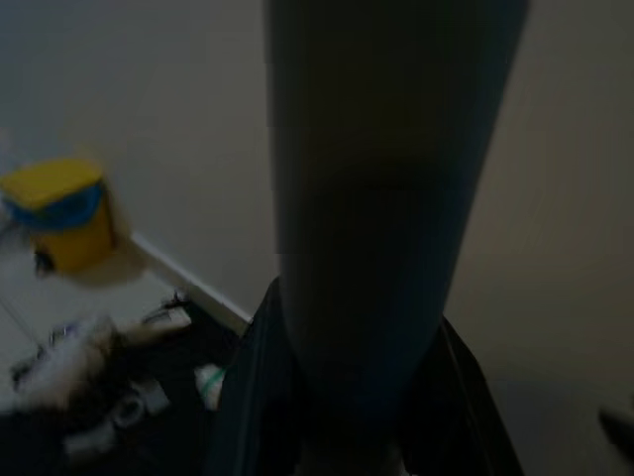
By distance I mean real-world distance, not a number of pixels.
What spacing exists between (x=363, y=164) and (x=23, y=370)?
3.143 feet

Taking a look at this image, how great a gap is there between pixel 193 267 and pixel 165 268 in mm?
127

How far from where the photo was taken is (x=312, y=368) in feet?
0.212

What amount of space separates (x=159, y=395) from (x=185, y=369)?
0.073 metres

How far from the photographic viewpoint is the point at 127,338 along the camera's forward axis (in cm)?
87.2

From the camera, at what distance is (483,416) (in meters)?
0.063

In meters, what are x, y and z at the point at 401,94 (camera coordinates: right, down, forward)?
(0.010, -0.017, 0.047)

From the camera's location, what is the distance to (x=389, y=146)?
5.0 centimetres

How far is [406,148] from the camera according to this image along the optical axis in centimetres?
5.0

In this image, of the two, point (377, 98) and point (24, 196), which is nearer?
point (377, 98)

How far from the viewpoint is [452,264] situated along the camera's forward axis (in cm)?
6.4

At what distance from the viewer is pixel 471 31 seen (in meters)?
0.044

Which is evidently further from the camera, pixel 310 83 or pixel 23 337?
pixel 23 337

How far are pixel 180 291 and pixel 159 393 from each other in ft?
0.945

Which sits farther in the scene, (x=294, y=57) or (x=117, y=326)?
(x=117, y=326)

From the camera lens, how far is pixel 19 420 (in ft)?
2.510

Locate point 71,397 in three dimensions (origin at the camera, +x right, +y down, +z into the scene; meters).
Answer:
(-0.478, 0.312, 0.764)

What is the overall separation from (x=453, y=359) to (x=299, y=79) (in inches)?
2.06

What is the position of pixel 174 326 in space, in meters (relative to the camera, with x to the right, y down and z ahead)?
(-0.332, 0.209, 0.913)

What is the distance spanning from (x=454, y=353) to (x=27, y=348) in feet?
3.542

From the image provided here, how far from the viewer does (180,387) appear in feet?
2.723
